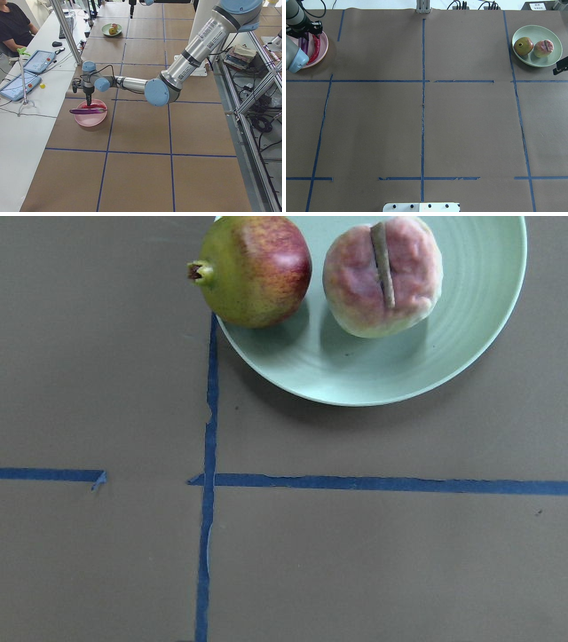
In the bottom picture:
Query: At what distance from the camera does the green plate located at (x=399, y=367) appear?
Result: 30.5cm
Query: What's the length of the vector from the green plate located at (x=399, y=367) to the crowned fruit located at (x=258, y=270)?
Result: 12.5cm
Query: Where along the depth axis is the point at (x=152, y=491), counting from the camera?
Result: 33.8cm
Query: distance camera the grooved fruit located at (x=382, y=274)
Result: 25.1cm
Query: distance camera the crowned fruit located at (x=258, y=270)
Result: 25.6cm
